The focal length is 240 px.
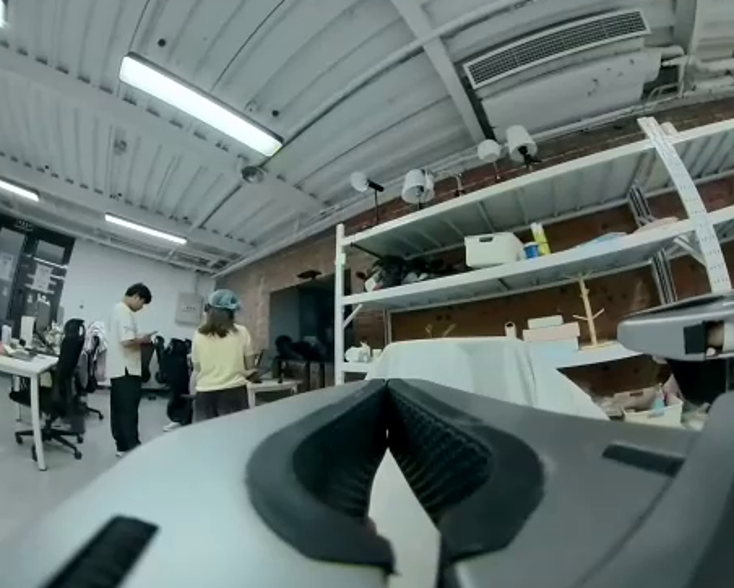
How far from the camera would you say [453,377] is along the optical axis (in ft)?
1.167

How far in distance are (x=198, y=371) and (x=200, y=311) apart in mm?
3737

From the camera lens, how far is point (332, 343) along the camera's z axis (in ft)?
6.353

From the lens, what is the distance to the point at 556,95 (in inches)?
39.49

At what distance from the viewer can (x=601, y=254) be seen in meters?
0.742

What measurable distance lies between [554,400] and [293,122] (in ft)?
7.459

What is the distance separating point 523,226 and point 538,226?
0.423 m

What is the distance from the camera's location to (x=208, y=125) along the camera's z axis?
1624 mm

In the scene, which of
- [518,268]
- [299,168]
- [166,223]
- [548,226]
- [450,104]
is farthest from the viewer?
[166,223]

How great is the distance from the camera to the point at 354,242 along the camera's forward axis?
165.9cm

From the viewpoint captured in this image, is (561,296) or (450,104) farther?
(450,104)

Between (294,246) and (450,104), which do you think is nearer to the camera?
(450,104)

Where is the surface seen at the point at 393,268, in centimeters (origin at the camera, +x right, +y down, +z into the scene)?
(16.7, -15.6, 151.3)

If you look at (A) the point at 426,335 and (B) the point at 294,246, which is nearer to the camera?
(A) the point at 426,335

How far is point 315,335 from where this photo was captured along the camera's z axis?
6.780 feet

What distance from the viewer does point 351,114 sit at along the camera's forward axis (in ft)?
5.389

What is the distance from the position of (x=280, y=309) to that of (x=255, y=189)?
131.1cm

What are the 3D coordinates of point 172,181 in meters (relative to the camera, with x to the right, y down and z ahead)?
(-2.289, -1.243, 2.262)

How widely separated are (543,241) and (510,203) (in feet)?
0.977

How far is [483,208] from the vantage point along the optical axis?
1227mm

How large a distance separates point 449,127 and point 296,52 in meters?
1.338

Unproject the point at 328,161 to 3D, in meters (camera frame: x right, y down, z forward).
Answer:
(-0.392, -1.298, 2.190)

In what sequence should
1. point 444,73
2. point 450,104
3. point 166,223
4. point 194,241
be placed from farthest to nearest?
point 194,241, point 166,223, point 450,104, point 444,73
